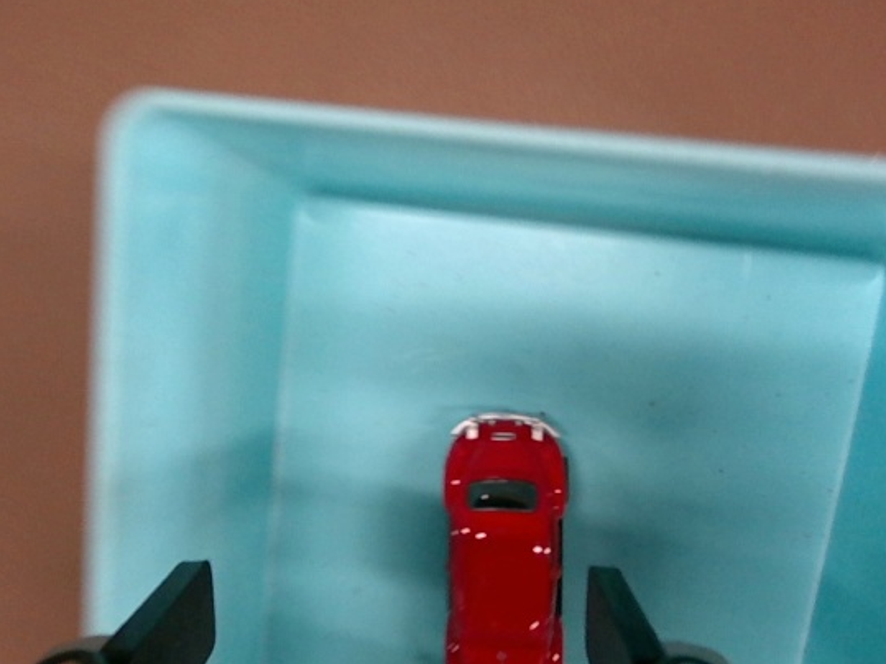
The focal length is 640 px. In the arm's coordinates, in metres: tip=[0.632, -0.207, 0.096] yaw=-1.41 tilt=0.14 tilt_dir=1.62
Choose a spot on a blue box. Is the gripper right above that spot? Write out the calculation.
Blue box: at (733, 324)
Where the gripper would land: (439, 501)
Gap right in the picture ≈ 0.107 m
Gap up in the picture ≈ 0.060 m
Picture right, in the arm's axes = (cos(yaw), sin(yaw)) = (cos(-1.41), sin(-1.41)) = (0.160, -0.987)
Picture up, in the arm's axes = (-sin(yaw), cos(yaw)) = (0.987, 0.160)
Move = gap right × picture right + gap up × picture up = 0.107 × (0.160, -0.987) + 0.060 × (0.987, 0.160) = (0.076, -0.096) m
Goal = tip + move = (0.632, -0.207) + (0.076, -0.096) = (0.708, -0.303) m
Distance to move = √(0.076² + (-0.096)²) = 0.122 m
Lined up (within 0.02 m)? 0.122 ≥ 0.02, so no
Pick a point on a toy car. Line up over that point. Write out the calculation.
Toy car: at (507, 467)
Where the gripper would land: (439, 501)
Gap right in the picture ≈ 0.023 m
Gap up in the picture ≈ 0.011 m
Picture right, in the arm's axes = (cos(yaw), sin(yaw)) = (cos(-1.41), sin(-1.41)) = (0.160, -0.987)
Picture up, in the arm's axes = (-sin(yaw), cos(yaw)) = (0.987, 0.160)
Move = gap right × picture right + gap up × picture up = 0.023 × (0.160, -0.987) + 0.011 × (0.987, 0.160) = (0.015, -0.021) m
Goal = tip + move = (0.632, -0.207) + (0.015, -0.021) = (0.647, -0.228) m
Distance to move = √(0.015² + (-0.021)²) = 0.026 m
Lined up before moving (within 0.02 m)? 0.026 ≥ 0.02, so no
